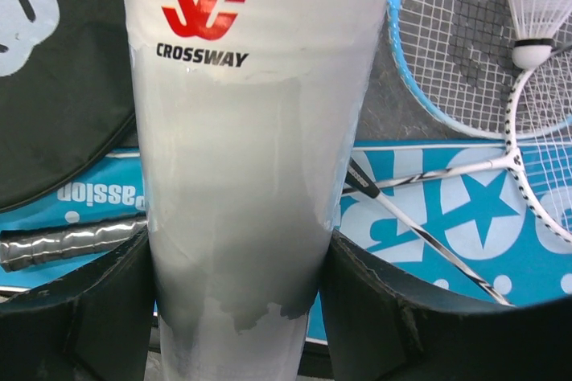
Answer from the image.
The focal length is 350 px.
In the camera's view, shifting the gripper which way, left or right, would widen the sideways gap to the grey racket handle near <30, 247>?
Right.
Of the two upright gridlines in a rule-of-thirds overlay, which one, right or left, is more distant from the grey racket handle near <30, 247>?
Right.
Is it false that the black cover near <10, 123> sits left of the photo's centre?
No.
